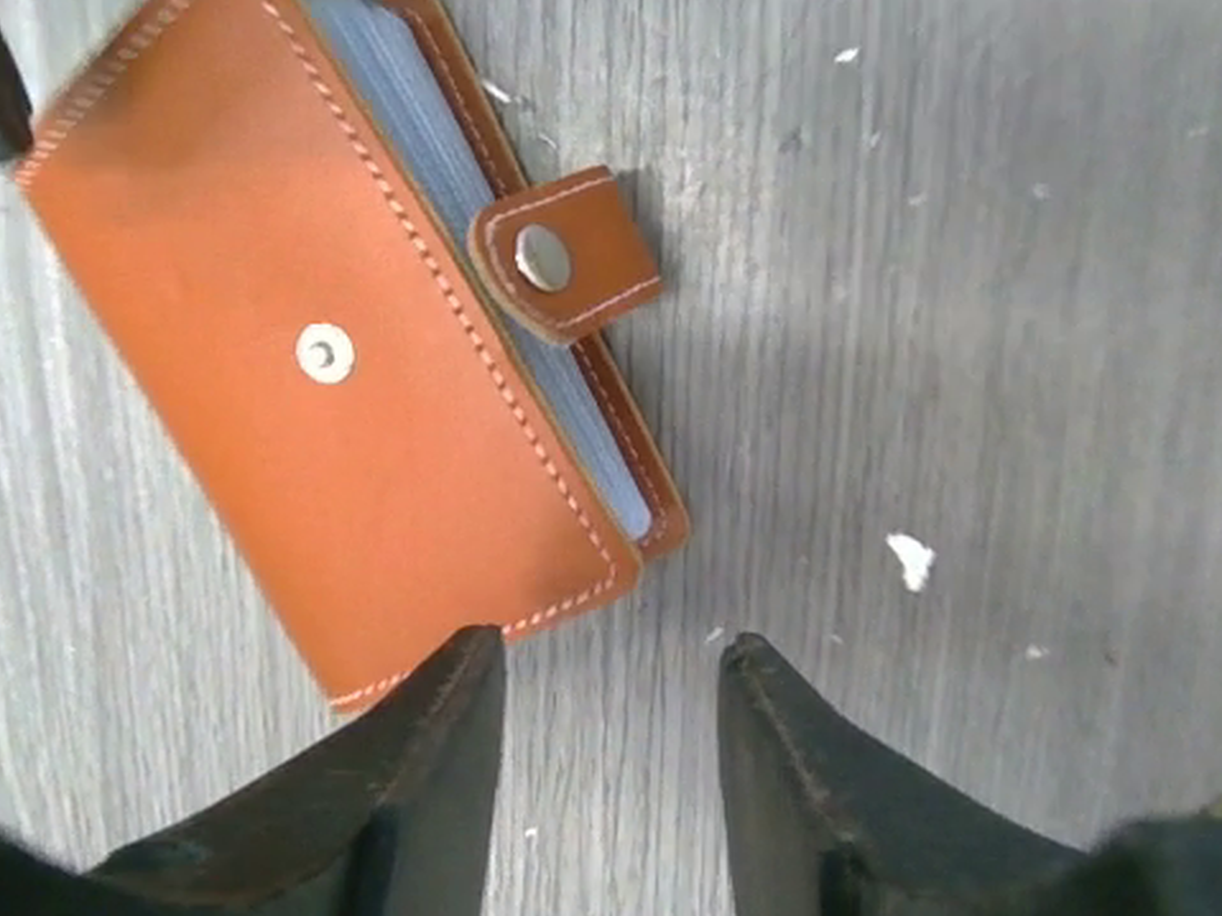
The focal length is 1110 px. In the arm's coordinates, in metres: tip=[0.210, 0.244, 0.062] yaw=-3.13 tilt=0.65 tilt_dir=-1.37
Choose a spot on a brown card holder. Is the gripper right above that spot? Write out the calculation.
Brown card holder: at (302, 315)
Where the gripper would land: (619, 617)
Gap right in the picture ≈ -0.045 m
Gap up in the picture ≈ 0.045 m
Picture right, in the arm's axes = (cos(yaw), sin(yaw)) = (cos(-3.13), sin(-3.13)) = (-1.000, -0.012)
Picture up, in the arm's axes = (-sin(yaw), cos(yaw)) = (0.012, -1.000)
Move = gap right * picture right + gap up * picture up = -0.045 * (-1.000, -0.012) + 0.045 * (0.012, -1.000) = (0.046, -0.044) m
Target = tip + move = (0.210, 0.244) + (0.046, -0.044) = (0.256, 0.200) m
Length of the move = sqrt(0.046^2 + (-0.044)^2) = 0.064 m
Lined up (within 0.02 m)? 0.064 >= 0.02, so no
